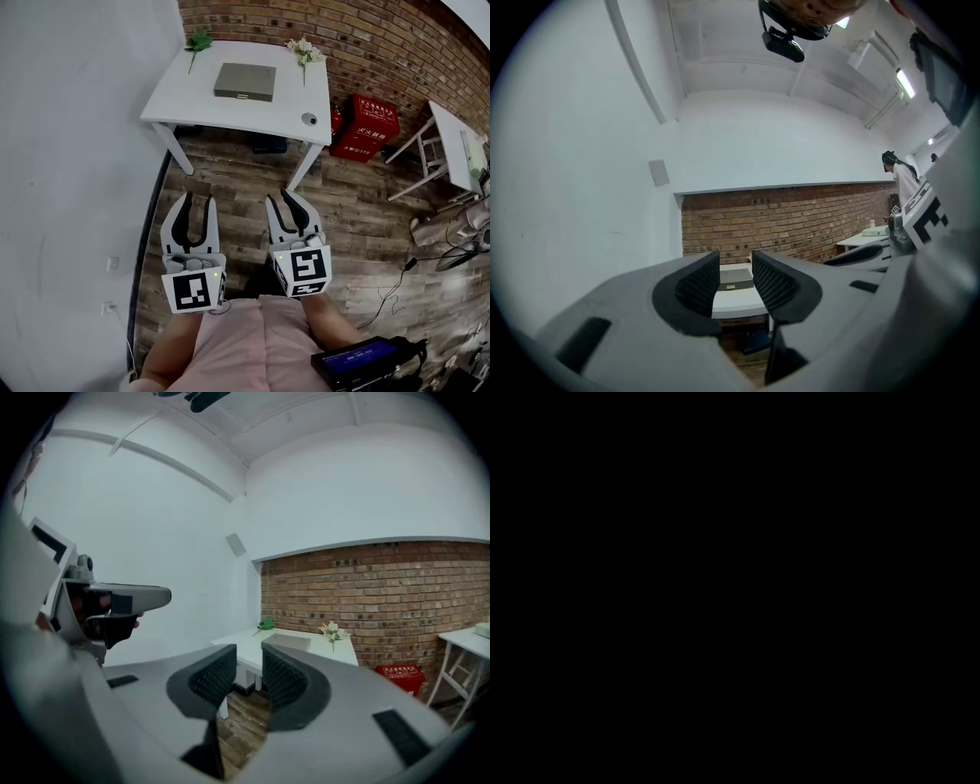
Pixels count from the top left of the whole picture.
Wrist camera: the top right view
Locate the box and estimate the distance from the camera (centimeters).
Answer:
[733,277], 54.7 centimeters

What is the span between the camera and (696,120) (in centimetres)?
123.4

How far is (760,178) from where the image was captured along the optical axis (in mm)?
1030

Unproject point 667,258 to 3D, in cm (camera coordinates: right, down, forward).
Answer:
(-51.6, 48.7, 74.2)

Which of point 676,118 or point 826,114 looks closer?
point 676,118

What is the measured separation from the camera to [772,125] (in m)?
1.250

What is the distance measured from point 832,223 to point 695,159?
1645mm

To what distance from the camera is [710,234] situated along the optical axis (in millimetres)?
1013

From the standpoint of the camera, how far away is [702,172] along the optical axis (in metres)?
1.023

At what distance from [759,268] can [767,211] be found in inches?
41.41

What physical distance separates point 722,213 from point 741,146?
70.1cm

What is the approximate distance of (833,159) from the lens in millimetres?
1157

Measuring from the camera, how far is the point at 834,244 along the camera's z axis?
1.000 m

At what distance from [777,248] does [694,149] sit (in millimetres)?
1277

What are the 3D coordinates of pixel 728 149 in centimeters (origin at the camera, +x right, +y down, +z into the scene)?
(-6.5, -46.0, 110.8)

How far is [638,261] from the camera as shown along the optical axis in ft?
1.854

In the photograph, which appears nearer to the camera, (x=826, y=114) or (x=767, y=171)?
(x=767, y=171)
